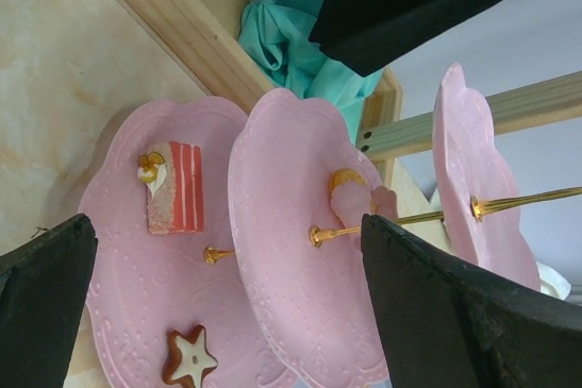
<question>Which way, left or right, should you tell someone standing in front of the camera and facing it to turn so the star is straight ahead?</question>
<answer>right</answer>
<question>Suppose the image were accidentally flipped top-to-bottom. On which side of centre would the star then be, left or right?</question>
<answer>left</answer>
